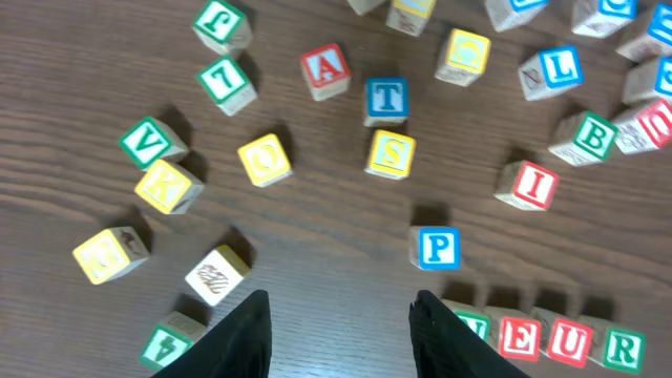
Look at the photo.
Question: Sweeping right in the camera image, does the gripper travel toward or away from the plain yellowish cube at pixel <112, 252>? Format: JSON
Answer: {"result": "away from"}

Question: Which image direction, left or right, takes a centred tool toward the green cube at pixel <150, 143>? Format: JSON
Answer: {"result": "left"}

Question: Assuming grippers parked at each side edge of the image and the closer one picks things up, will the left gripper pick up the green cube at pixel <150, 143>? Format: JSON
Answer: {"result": "yes"}

